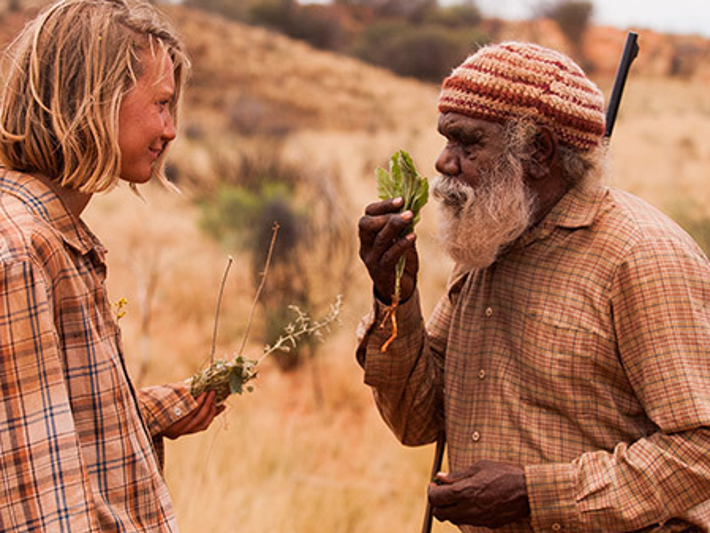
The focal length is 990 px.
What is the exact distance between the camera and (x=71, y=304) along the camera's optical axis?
5.97ft

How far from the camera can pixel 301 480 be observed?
569cm

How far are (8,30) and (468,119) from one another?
3684 centimetres

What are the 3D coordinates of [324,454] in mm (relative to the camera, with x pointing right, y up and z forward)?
(-193, -1212, 6316)

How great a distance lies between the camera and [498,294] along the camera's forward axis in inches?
96.4

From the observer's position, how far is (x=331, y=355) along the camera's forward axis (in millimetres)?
7876

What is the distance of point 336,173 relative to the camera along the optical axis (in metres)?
12.4

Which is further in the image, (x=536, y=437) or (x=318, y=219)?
(x=318, y=219)

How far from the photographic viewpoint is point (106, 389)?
186 centimetres

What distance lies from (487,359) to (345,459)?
409 cm

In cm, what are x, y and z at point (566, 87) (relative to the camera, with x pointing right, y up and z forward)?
(50, 42, 231)

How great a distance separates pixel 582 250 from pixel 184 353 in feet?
20.5

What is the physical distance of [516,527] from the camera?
2300 mm

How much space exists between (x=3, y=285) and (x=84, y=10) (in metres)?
0.58

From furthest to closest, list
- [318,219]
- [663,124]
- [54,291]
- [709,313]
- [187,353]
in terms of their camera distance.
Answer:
[663,124], [318,219], [187,353], [709,313], [54,291]

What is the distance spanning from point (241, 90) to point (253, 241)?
2414cm

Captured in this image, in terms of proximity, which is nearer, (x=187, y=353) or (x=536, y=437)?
(x=536, y=437)

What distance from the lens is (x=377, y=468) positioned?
6067 mm

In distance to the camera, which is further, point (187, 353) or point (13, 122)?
point (187, 353)

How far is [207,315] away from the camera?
30.3 ft

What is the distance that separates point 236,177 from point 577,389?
12652mm

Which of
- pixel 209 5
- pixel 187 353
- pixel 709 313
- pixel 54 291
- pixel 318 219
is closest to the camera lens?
pixel 54 291

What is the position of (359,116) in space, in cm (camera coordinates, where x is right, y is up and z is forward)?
(15, 478, 3158)
